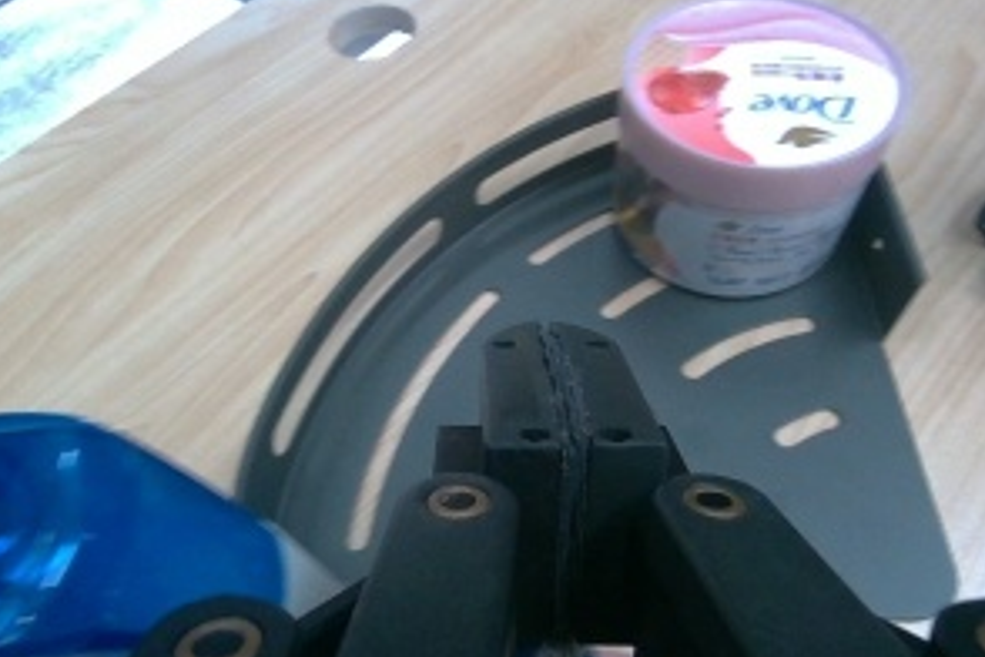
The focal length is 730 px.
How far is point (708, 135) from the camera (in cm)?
23.9
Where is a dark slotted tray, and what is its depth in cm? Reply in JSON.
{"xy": [487, 263], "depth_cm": 30.9}
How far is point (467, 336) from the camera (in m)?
0.290
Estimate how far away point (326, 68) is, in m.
0.392
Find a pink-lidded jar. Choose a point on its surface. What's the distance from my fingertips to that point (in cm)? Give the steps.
Where the fingertips would meet: pixel (537, 411), depth: about 11.4 cm
Pink-lidded jar: pixel (765, 82), depth: about 25.0 cm
Ahead = object depth - fingertip depth = 25.0 - 11.4 = 13.6 cm
Right of the fingertips: about 9.0 cm
Down from the fingertips: about -10.4 cm
Total distance = sqrt(ahead^2 + right^2 + down^2) = sqrt(13.6^2 + 9.0^2 + (-10.4)^2) = 19.3 cm
